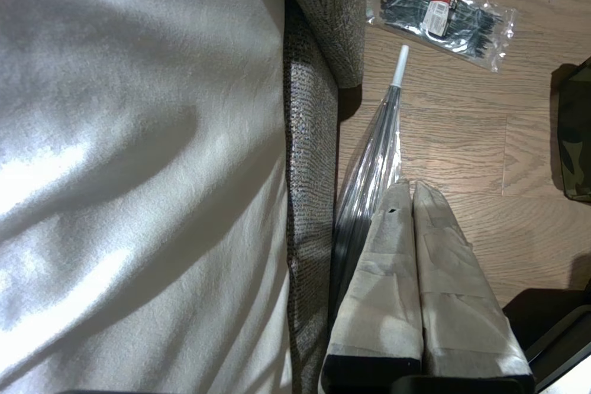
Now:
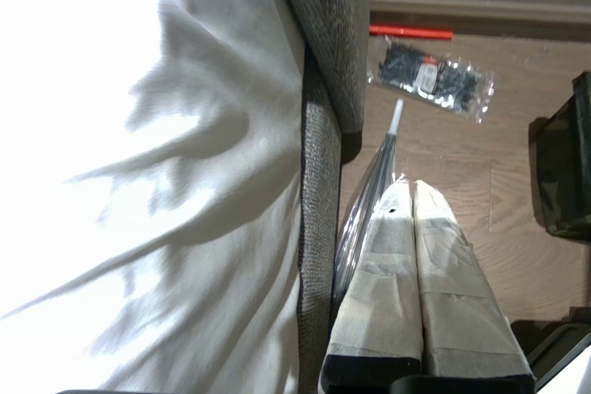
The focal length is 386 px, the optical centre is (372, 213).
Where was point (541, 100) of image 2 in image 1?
[568, 43]
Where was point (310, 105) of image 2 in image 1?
[295, 65]
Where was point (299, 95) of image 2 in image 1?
[277, 58]
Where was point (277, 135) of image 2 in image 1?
[246, 123]
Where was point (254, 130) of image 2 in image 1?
[206, 127]
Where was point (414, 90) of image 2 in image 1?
[421, 33]
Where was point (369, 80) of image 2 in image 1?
[369, 21]
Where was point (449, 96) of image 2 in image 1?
[462, 40]
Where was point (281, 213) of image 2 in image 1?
[259, 218]
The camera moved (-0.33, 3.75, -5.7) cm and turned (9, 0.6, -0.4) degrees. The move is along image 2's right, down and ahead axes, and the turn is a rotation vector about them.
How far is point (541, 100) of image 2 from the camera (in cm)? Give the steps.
In image 1: (568, 43)
Lens distortion: small
Without the rotation = (568, 43) rotated by (-9, -0.6, 0.4) degrees = (554, 113)
Disparity in x = 554 - 541 = 13 px
Pixels from centre = 554 - 372 = 182 px
Depth = (focal length * move right - pixels from centre * move ahead) / disparity = (386 * (-0.33) - 182 * (-5.7)) / 13 = (-127.38 - (-1037.4)) / 13 = 910.02 / 13 = 70.0 cm
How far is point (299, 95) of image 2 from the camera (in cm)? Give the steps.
In image 1: (277, 58)
Lens distortion: small
Without the rotation = (277, 58) rotated by (-9, -0.6, 0.4) degrees = (278, 124)
Disparity in y = 124 - 95 = 29 px
Pixels from centre = 124 - 213 = -89 px
Depth = (focal length * move down - pixels from centre * move ahead) / disparity = (386 * 3.75 - (-89) * (-5.7)) / 29 = (1447.5 - 507.3) / 29 = 940.2 / 29 = 32.4 cm
